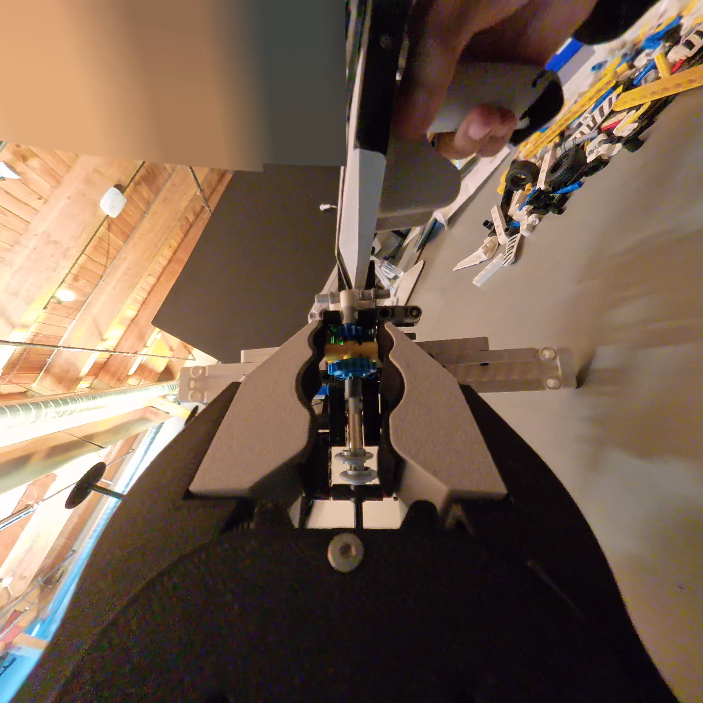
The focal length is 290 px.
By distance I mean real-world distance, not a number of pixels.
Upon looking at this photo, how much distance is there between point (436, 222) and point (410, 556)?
0.68 meters

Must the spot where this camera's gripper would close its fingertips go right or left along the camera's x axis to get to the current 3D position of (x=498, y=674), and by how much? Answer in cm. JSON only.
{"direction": "right", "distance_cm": 1.9}

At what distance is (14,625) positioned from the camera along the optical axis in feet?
15.75

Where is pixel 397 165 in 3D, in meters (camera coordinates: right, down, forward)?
(0.023, -0.092, 0.146)

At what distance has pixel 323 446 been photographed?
5.28 inches

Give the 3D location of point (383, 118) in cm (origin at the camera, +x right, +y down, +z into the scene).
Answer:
(1.4, -10.0, 12.7)

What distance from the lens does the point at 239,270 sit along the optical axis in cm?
54.4

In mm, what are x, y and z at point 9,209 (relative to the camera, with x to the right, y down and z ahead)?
(-2892, -1202, 2493)

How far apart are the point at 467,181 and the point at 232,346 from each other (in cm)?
48.7

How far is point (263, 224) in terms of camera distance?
0.56 m

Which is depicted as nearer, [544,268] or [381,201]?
[381,201]

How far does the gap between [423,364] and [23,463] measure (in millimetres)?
4380

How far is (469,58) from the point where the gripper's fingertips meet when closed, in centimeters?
15.2

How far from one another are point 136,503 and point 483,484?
2.90 inches

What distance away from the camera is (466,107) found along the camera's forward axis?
0.514 ft

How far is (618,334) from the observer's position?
0.502 ft

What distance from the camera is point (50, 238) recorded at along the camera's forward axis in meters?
2.73

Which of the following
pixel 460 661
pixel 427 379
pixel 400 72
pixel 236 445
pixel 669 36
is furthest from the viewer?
pixel 669 36

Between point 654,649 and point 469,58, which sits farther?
point 469,58

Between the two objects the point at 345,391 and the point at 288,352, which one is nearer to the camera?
the point at 288,352

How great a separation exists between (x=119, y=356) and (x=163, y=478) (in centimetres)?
617.3

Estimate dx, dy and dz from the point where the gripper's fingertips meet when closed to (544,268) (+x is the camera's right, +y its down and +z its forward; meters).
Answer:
(0.152, -0.051, 0.081)

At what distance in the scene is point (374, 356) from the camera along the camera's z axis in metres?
0.13

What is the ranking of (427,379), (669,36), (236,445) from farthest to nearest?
(669,36) > (427,379) > (236,445)

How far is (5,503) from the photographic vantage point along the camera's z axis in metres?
3.83

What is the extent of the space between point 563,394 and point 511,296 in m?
0.12

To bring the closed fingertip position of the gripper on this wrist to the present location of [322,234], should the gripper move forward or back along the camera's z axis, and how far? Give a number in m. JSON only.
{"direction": "forward", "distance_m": 0.378}
